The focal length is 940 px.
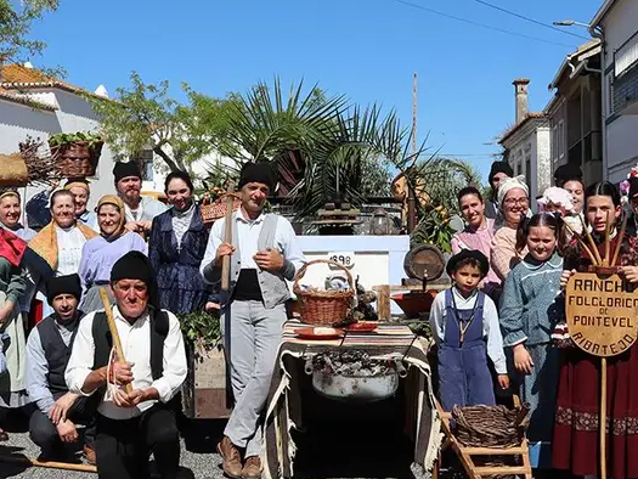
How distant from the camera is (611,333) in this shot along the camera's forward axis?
15.6ft

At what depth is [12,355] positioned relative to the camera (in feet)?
22.1

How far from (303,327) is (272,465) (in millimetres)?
753

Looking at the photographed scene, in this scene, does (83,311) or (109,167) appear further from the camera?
(109,167)

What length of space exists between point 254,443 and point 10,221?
2778 mm

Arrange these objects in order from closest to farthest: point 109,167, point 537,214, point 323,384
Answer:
point 323,384 → point 537,214 → point 109,167

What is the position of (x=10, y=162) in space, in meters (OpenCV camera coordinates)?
(-2.63, -0.67, 8.28)

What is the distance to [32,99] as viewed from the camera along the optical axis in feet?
95.8

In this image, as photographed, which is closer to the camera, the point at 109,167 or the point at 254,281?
the point at 254,281

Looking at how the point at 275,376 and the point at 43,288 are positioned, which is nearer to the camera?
the point at 275,376

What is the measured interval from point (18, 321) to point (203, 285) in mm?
1526

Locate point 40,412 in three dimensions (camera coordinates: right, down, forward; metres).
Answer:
(-1.70, 1.06, 5.98)

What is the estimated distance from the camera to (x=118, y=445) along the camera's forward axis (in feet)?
16.7

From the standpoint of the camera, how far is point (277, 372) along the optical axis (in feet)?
16.2

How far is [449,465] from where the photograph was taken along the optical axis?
5807 mm

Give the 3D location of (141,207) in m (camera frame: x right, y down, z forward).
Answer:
(-1.55, -0.29, 8.46)

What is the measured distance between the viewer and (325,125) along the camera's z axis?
834 cm

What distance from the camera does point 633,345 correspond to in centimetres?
484

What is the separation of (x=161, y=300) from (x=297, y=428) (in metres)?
1.65

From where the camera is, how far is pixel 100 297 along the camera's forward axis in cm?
570

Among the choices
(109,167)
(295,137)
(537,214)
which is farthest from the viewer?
(109,167)

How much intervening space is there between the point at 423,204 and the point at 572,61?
17640 millimetres

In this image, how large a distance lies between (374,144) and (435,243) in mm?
1174
